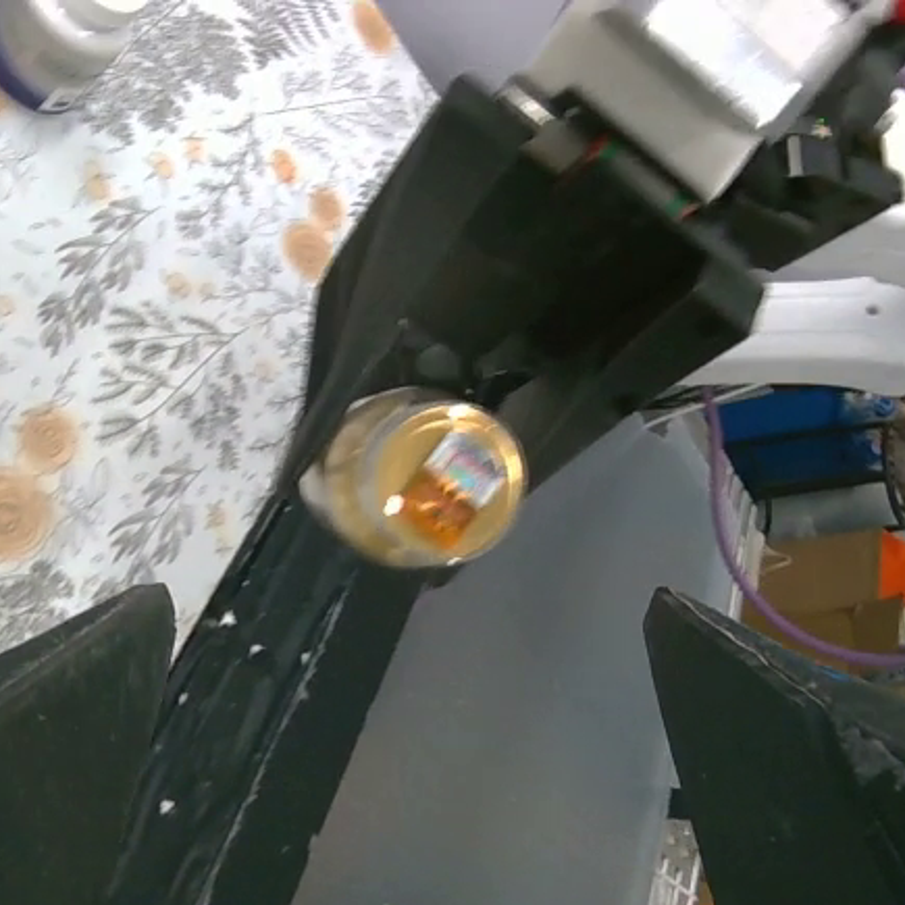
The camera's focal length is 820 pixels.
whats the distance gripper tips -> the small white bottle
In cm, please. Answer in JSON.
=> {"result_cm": 34.5}
